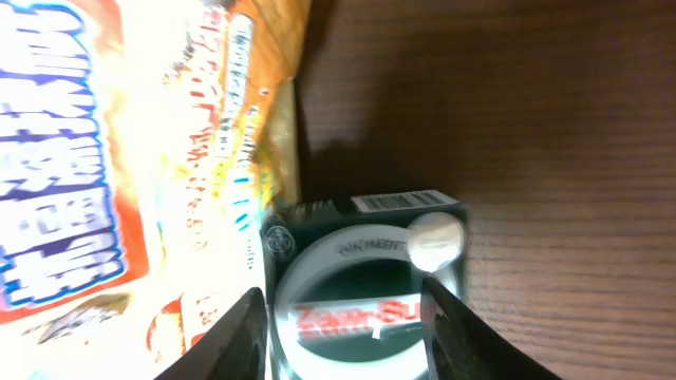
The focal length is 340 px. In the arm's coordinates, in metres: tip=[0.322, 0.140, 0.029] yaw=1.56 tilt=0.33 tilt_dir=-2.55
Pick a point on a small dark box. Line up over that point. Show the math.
Small dark box: pixel (364, 248)
Going straight down, the gripper lands at: (335, 310)
Offset right in the picture: about 0.008 m
Offset up in the picture: about 0.018 m
Picture right, in the arm's axes = (cos(yaw), sin(yaw)) = (cos(1.56), sin(1.56)) = (0.011, 1.000)
Picture up, in the arm's axes = (-sin(yaw), cos(yaw)) = (-1.000, 0.011)
Move = offset right * picture right + offset up * picture up = 0.008 * (0.011, 1.000) + 0.018 * (-1.000, 0.011) = (-0.018, 0.008) m
Target = tip + move = (0.322, 0.140) + (-0.018, 0.008) = (0.304, 0.148) m
Distance to move = sqrt((-0.018)^2 + 0.008^2) = 0.01970 m
Lined up before moving (within 0.02 m)? 0.01970 < 0.02, so yes
